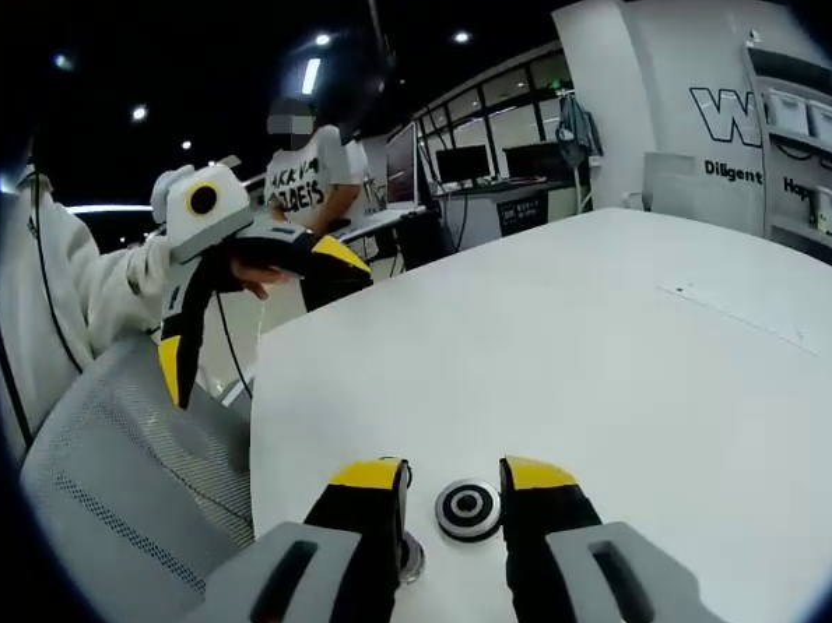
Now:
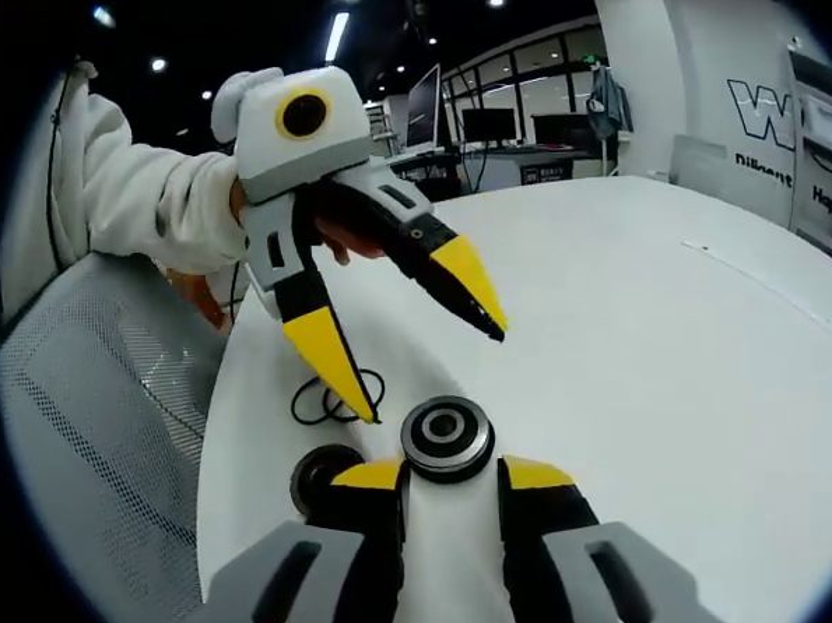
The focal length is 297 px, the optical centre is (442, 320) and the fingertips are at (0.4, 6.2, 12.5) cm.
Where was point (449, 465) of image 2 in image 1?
[471, 532]
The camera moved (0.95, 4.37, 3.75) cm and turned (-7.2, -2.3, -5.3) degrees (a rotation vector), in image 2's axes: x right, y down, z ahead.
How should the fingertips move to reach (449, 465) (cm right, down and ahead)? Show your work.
Same point in image 1: (471, 532)
Lens distortion: too large to triangulate
Depth ≈ 11.5 cm
Right of the camera ≈ 0.3 cm
Down from the camera ≈ 6.1 cm
From the fingertips = (right, down, depth) - fingertips = (0.3, 6.1, 11.5) - (0.4, 6.2, 12.5) = (-0.1, -0.1, -1.0) cm
Between the fingers? yes
